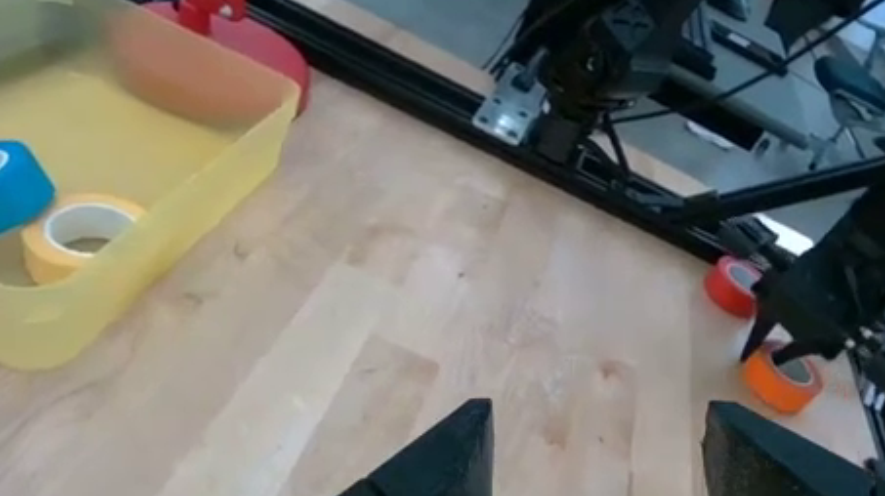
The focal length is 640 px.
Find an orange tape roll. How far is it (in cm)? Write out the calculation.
Location: (786, 387)
Edge pixels: (757, 352), (807, 402)
Apparent size = sqrt((807 - 757)^2 + (402 - 352)^2) = 71 px
True size ≈ 5.7 cm
Distance = focal length * true size / apparent size = 640 * 5.7 / 71 = 51.4 cm
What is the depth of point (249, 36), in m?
0.539
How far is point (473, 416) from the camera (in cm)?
9.7
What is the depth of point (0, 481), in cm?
26.4
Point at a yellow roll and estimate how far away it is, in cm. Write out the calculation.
Location: (86, 217)
Edge pixels: (28, 267), (113, 198)
Apparent size = sqrt((113 - 28)^2 + (267 - 198)^2) = 109 px
True size ≈ 5.7 cm
Distance = focal length * true size / apparent size = 640 * 5.7 / 109 = 33.5 cm
